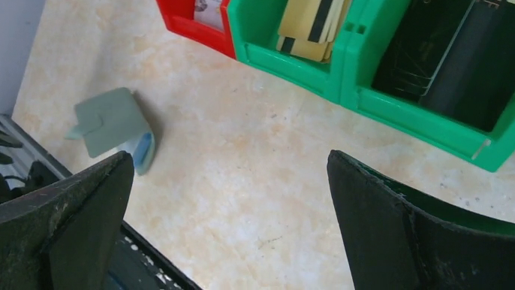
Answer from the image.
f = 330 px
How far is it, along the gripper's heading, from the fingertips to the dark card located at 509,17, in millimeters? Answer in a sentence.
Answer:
The fingertips would draw even with the dark card located at 509,17 after a forward move of 124 millimeters.
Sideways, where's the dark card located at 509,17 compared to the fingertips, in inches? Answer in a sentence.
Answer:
Measured left/right from the fingertips, the dark card located at 509,17 sits 8.0 inches right.
